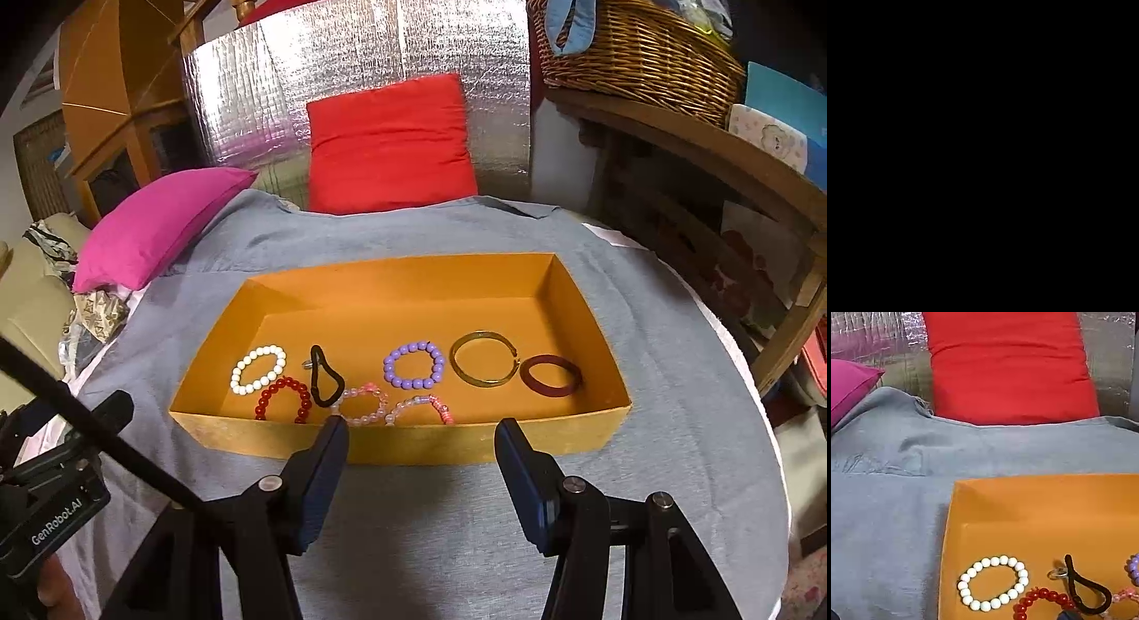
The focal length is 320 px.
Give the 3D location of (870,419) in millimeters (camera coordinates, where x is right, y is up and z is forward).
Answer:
(-202, 89, 550)

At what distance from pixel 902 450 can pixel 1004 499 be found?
0.728ft

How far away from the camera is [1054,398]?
736 millimetres

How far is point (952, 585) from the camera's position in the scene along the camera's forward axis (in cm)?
27.3

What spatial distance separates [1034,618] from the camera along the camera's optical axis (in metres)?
0.256

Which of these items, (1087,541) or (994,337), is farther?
(994,337)

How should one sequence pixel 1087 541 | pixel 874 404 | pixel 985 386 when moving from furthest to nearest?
pixel 985 386
pixel 874 404
pixel 1087 541

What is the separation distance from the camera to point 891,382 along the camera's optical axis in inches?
36.50

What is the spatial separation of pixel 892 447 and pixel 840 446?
0.091 meters

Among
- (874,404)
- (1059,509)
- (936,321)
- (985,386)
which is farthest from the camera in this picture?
(936,321)

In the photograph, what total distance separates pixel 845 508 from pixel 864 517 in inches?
1.69

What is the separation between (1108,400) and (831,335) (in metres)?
0.864

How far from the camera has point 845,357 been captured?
0.861 meters

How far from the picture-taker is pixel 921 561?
0.334 metres

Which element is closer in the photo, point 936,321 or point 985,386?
point 985,386

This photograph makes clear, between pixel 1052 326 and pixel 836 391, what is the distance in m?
0.562

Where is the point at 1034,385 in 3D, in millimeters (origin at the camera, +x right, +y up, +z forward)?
(118, 191, 739)

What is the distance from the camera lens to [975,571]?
0.305 metres

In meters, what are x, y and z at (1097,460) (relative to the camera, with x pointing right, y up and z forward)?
(0.186, 0.014, 0.511)

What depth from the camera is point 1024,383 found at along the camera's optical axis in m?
0.739

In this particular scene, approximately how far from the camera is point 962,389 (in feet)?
2.422

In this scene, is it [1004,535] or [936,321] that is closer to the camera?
[1004,535]

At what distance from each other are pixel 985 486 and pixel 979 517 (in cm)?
4.4
